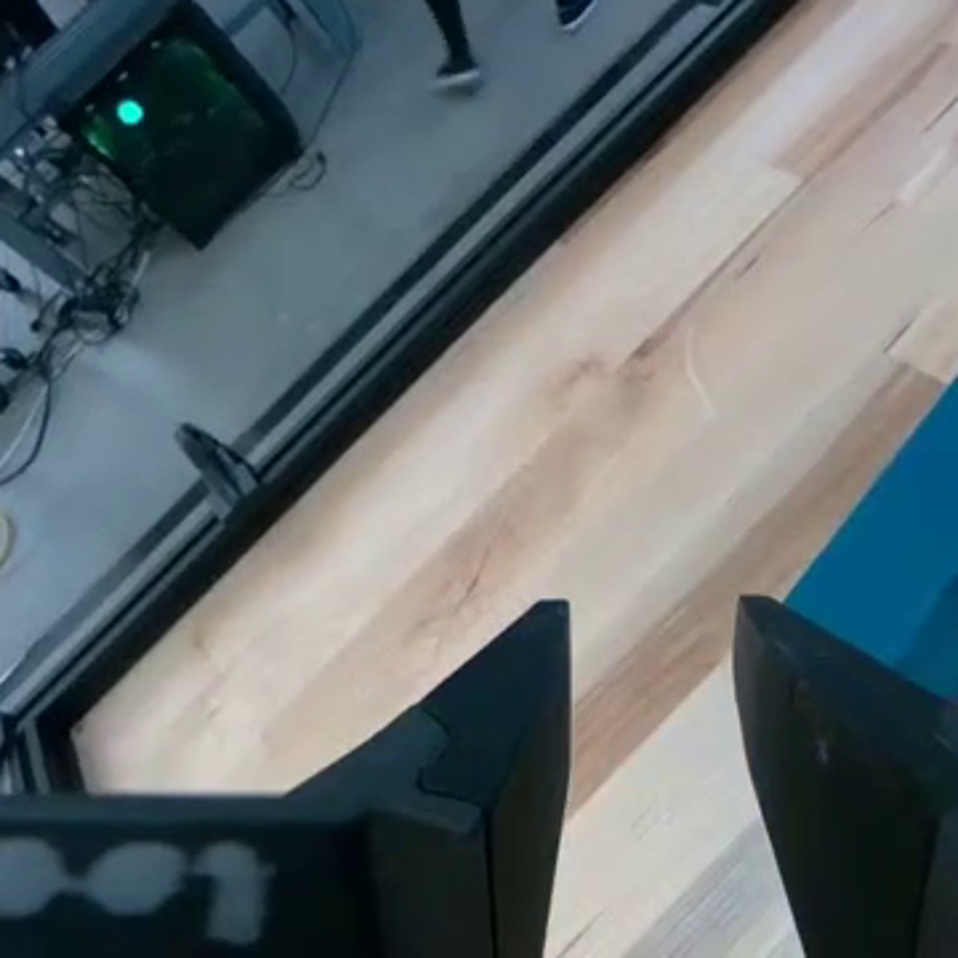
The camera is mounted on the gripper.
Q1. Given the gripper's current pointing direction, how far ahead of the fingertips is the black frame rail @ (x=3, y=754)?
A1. roughly 24.1 centimeters

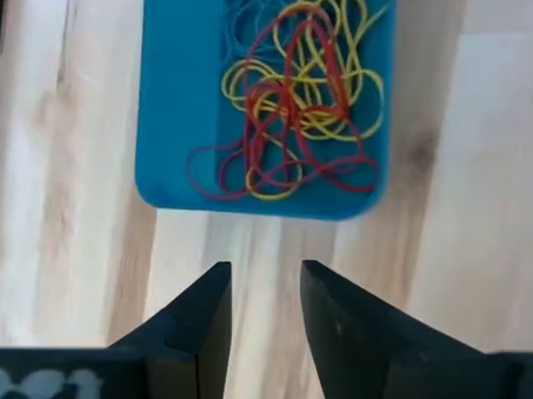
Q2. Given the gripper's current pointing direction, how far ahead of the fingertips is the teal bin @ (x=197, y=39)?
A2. roughly 16.2 centimeters

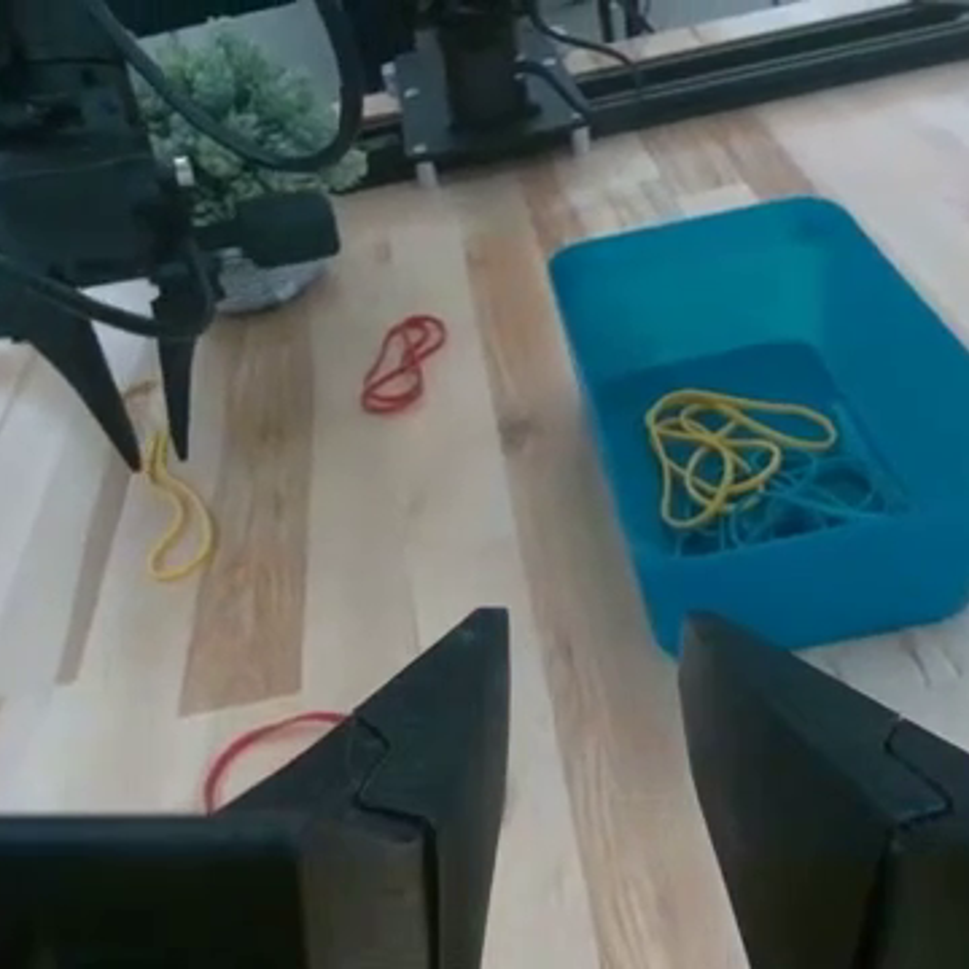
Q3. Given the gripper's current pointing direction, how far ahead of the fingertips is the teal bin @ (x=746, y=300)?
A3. roughly 30.7 centimeters

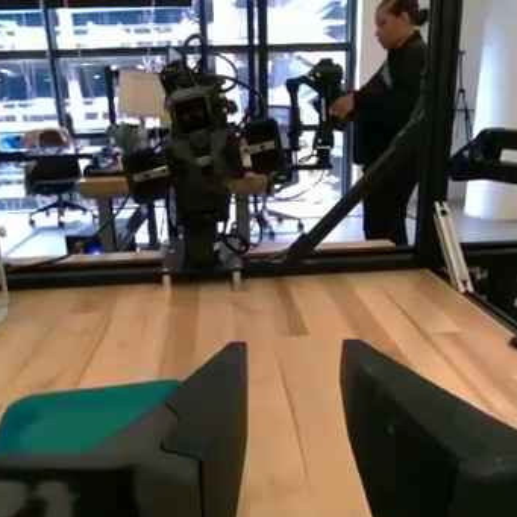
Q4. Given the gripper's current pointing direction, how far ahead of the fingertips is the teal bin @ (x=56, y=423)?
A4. roughly 19.3 centimeters

